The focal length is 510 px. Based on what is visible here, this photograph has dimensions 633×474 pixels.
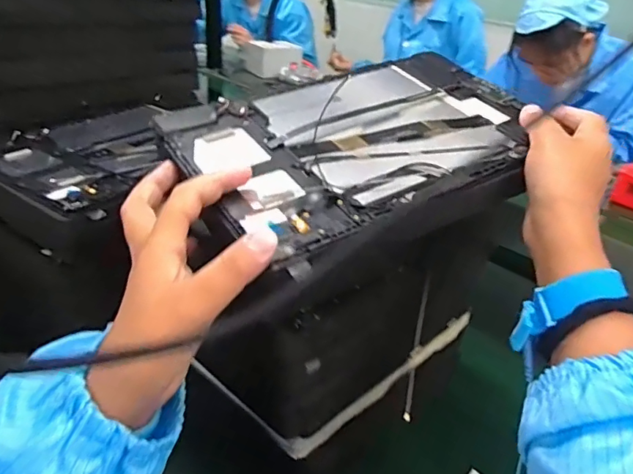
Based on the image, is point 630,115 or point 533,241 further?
point 630,115

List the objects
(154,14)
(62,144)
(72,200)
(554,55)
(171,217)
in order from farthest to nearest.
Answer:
(554,55)
(154,14)
(62,144)
(72,200)
(171,217)

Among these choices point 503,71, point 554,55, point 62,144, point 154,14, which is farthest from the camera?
point 503,71

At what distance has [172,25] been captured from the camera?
1.881 ft

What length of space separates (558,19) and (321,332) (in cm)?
116.2

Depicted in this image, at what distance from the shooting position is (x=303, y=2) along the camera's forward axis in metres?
1.979

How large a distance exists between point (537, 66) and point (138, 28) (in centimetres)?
104.1

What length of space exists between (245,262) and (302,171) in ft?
0.288

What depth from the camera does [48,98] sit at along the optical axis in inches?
19.54

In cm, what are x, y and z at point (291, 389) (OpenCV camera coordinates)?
(-1.6, 9.9, 32.9)

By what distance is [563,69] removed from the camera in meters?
1.252

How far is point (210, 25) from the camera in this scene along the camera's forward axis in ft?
5.476

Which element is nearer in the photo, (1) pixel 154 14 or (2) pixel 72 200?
(2) pixel 72 200

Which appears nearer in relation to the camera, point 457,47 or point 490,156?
point 490,156

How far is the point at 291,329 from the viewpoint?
30.3 centimetres

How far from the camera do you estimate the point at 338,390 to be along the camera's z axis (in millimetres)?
367

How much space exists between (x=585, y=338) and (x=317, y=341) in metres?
0.150

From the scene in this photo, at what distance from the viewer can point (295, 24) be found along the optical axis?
6.648ft

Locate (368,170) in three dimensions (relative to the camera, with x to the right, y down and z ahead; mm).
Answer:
(31, -40, 300)

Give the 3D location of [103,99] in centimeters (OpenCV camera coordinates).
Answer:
(-22.4, -14.5, 54.4)

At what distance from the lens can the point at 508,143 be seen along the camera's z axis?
0.328 m

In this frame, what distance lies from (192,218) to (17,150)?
0.271 m

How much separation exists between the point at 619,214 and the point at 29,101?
1.068 metres
